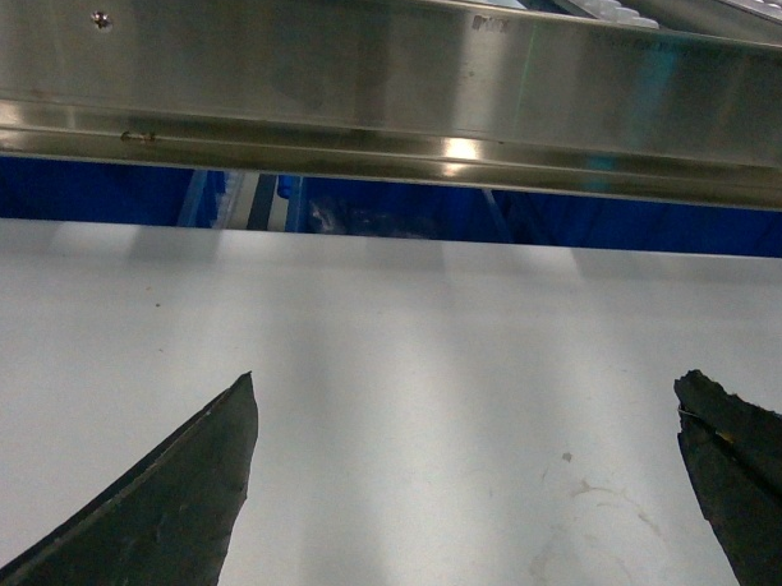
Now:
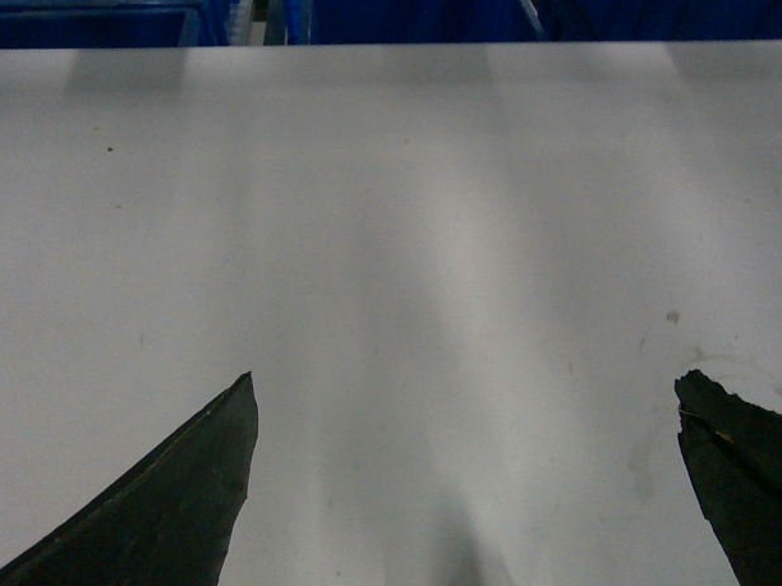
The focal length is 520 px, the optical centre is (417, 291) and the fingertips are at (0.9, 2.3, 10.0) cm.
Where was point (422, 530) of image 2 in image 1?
out of view
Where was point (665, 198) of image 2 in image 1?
[564, 366]
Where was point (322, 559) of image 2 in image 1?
out of view
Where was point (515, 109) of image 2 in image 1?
[461, 292]
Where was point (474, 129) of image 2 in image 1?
[429, 305]
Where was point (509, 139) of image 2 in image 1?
[454, 314]
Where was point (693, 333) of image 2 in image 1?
[581, 470]
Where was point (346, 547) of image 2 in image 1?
out of view
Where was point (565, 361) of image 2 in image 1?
[486, 487]
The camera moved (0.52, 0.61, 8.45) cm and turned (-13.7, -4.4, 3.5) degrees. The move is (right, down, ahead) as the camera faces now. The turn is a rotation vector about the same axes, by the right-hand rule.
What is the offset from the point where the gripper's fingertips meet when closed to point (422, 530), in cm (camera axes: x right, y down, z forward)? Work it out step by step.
In image 1: out of view, so can't triangulate
Depth by eye: about 17.1 cm
Right of the camera = (x - centre x) * depth / focal length = (422 - 417) * 17.1 / 520 = 0.2 cm
Down from the camera = (y - centre y) * depth / focal length = (530 - 291) * 17.1 / 520 = 7.9 cm
Offset = (right, down, depth) - fingertips = (0.2, 7.9, 17.1) - (0.9, 2.3, 10.0) = (-0.7, 5.6, 7.1) cm
Between the fingers? no
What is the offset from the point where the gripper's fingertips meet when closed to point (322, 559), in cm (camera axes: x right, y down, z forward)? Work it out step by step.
In image 1: out of view, so can't triangulate
Depth by eye: about 16.5 cm
Right of the camera = (x - centre x) * depth / focal length = (322 - 417) * 16.5 / 520 = -3.0 cm
Down from the camera = (y - centre y) * depth / focal length = (559 - 291) * 16.5 / 520 = 8.5 cm
Offset = (right, down, depth) - fingertips = (-3.0, 8.5, 16.5) - (0.9, 2.3, 10.0) = (-3.9, 6.2, 6.5) cm
Between the fingers? no
